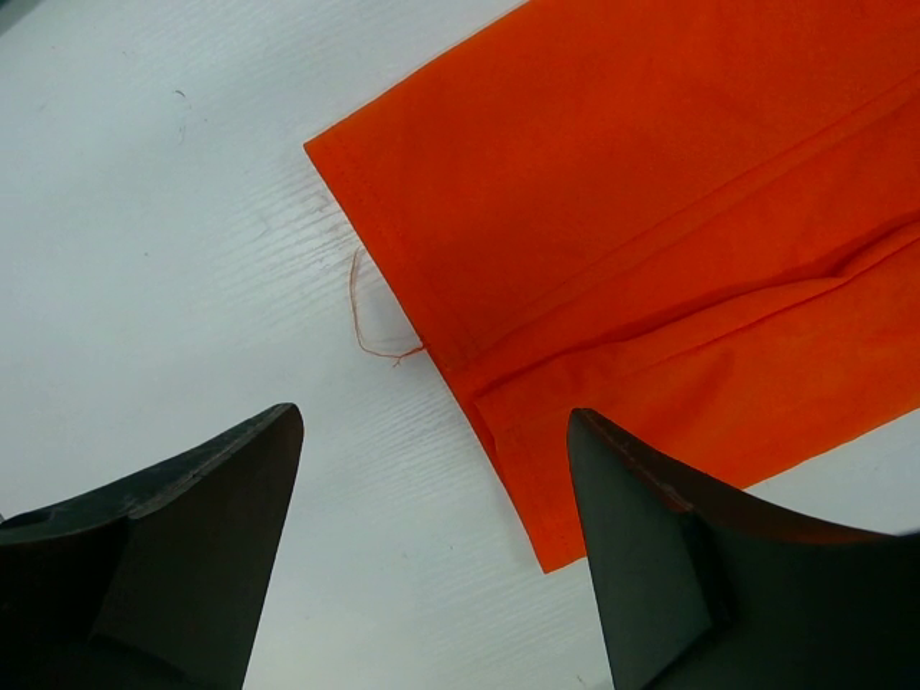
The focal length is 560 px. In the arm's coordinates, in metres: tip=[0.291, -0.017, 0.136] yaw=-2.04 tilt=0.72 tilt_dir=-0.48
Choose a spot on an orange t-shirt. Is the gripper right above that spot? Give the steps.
Orange t-shirt: at (647, 216)
Going straight down, the gripper lands at: (440, 349)
Offset right in the image: about 0.093 m
Offset up in the image: about 0.063 m
Image right, in the arm's axes = (cos(yaw), sin(yaw)) = (cos(-2.04), sin(-2.04)) = (-0.452, -0.892)
Image up, in the arm's axes = (-sin(yaw), cos(yaw)) = (0.892, -0.452)
Move = offset right * image right + offset up * image up = 0.093 * (-0.452, -0.892) + 0.063 * (0.892, -0.452) = (0.014, -0.111) m
Goal = tip + move = (0.291, -0.017) + (0.014, -0.111) = (0.305, -0.128) m
Length of the move = sqrt(0.014^2 + (-0.111)^2) = 0.112 m
Lined up (within 0.02 m)? 0.112 >= 0.02, so no
